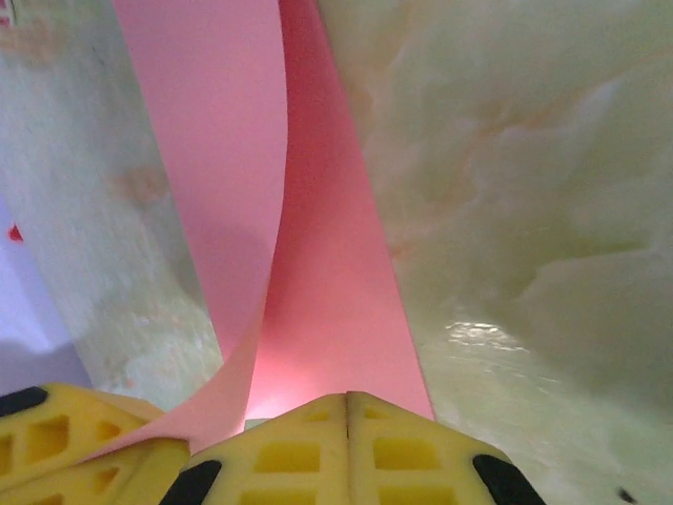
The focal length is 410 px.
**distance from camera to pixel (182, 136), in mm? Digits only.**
166

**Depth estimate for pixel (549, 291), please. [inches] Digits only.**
3.4

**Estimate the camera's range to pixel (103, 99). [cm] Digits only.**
20.6

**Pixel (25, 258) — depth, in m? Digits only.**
0.630

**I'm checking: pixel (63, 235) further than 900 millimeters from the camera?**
No

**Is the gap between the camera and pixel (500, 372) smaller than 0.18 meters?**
Yes

